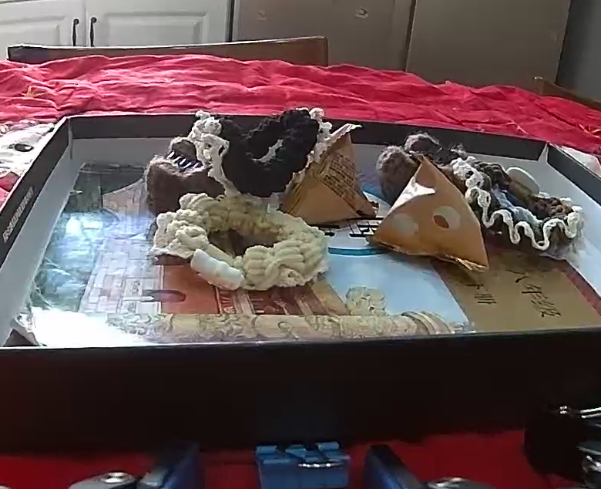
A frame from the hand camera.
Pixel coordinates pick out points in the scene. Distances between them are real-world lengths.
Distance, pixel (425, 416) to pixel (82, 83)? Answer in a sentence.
That's roughly 18.6 in.
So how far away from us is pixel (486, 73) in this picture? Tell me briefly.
Close to 58.9 in.
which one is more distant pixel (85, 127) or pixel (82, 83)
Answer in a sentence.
Pixel (82, 83) is deeper.
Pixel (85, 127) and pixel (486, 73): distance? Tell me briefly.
Best guess: 55.2 in.
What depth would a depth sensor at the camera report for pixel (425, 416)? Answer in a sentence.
It's 6.8 in away.
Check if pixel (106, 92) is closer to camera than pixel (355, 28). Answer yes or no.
yes
